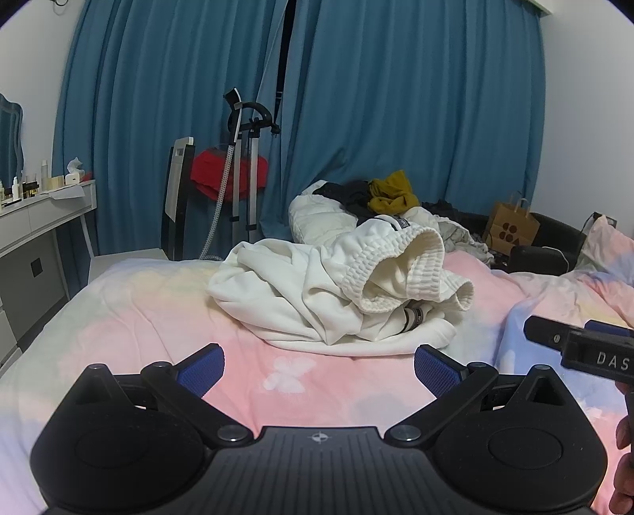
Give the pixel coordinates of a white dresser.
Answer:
(36,230)

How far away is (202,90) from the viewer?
123.2cm

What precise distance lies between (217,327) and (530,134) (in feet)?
7.430

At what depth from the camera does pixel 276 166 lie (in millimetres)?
1456

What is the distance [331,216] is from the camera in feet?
3.917

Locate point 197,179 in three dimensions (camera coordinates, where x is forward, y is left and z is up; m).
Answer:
(1.304, 0.604, 0.477)

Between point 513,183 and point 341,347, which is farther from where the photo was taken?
point 513,183

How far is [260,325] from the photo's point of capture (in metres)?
0.384

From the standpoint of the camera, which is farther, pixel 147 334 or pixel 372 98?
pixel 372 98

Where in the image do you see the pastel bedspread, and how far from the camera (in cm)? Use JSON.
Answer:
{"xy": [139, 317], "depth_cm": 35.9}

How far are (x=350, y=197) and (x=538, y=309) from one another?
3.162 ft

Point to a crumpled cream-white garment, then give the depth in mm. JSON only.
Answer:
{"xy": [325, 289], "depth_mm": 393}

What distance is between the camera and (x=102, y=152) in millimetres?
1250

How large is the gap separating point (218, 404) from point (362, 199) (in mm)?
1135

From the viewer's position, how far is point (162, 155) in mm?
1331

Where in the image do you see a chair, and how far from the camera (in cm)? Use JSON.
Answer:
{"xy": [176, 198], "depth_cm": 104.3}

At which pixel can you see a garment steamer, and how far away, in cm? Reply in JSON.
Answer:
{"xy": [253, 166], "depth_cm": 121.6}

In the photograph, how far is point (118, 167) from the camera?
4.285 feet

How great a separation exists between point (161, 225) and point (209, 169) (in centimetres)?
38.0

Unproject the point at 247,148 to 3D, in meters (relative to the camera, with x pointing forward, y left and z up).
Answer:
(1.201, 0.323, 0.570)

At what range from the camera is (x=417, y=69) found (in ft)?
4.270

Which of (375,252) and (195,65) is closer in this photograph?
(375,252)
